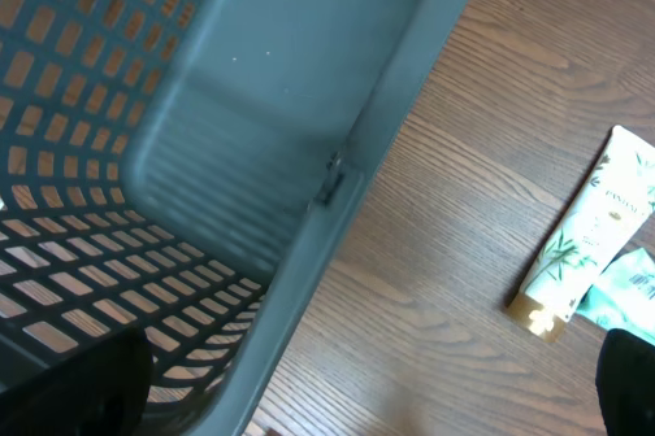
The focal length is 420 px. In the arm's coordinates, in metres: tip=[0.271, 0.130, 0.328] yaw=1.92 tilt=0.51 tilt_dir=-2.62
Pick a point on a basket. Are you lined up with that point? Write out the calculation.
Basket: at (182, 97)
Spot straight below the gripper: (399, 253)
Error right in the image ≈ -0.238 m
Error up in the image ≈ 0.167 m
Image right, in the arm's axes = (cos(yaw), sin(yaw)) = (cos(1.92), sin(1.92)) = (-0.342, 0.940)
Image up, in the arm's axes = (-sin(yaw), cos(yaw)) = (-0.940, -0.342)
Move = error right × image right + error up × image up = -0.238 × (-0.342, 0.940) + 0.167 × (-0.940, -0.342) = (-0.076, -0.281) m
New position = tip + move = (0.271, 0.130) + (-0.076, -0.281) = (0.195, -0.151) m
Length of the move = √((-0.076)² + (-0.281)²) = 0.291 m
Lined up (within 0.02 m)? 0.291 ≥ 0.02, so no
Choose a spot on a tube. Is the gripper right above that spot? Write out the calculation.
Tube: at (636, 175)
Spot straight below the gripper: (399, 253)
Error right in the image ≈ 0.221 m
Error up in the image ≈ 0.076 m
Image right, in the arm's axes = (cos(yaw), sin(yaw)) = (cos(1.92), sin(1.92)) = (-0.342, 0.940)
Image up, in the arm's axes = (-sin(yaw), cos(yaw)) = (-0.940, -0.342)
Move = error right × image right + error up × image up = 0.221 × (-0.342, 0.940) + 0.076 × (-0.940, -0.342) = (-0.147, 0.182) m
New position = tip + move = (0.271, 0.130) + (-0.147, 0.182) = (0.124, 0.312) m
Length of the move = √((-0.147)² + 0.182²) = 0.234 m
Lined up (within 0.02 m)? 0.234 ≥ 0.02, so no
